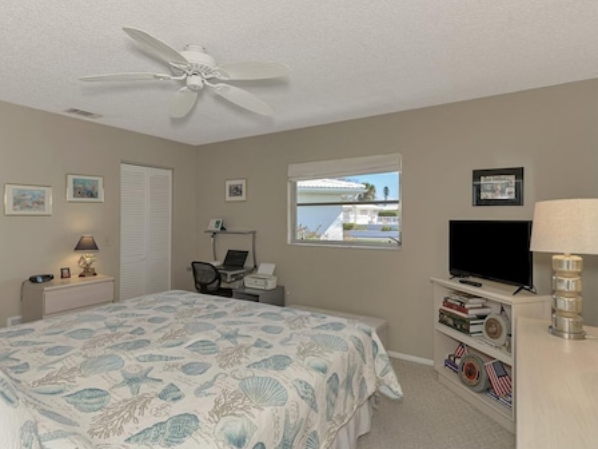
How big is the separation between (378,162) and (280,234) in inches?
58.9

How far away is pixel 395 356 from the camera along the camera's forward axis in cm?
366

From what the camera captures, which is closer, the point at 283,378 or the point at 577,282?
the point at 283,378

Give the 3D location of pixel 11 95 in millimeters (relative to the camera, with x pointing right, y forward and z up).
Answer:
(-2597, 3038, 1163)

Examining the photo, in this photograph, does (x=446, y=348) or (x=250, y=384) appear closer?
(x=250, y=384)

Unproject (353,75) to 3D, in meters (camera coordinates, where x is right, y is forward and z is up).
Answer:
(0.40, 2.67, 1.13)

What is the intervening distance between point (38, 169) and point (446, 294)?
13.7ft

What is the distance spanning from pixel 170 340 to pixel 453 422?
1973 mm

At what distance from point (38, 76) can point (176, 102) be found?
4.24 ft

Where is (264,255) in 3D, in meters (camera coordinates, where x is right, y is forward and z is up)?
(-0.45, 4.58, -0.40)

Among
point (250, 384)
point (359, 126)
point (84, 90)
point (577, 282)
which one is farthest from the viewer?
point (359, 126)

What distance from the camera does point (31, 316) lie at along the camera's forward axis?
3.28 meters

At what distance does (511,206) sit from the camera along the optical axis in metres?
3.10

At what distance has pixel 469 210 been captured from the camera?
329cm

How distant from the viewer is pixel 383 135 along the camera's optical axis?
3.74 metres

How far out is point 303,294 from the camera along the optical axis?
4.27 metres

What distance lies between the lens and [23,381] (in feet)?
4.66

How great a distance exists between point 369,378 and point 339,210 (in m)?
2.25

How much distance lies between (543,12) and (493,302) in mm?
2016

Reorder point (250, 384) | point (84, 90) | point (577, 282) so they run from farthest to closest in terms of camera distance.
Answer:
point (84, 90)
point (577, 282)
point (250, 384)

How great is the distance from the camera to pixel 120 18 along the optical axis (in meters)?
1.83

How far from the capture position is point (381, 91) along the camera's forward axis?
9.93 feet

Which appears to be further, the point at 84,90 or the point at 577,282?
the point at 84,90
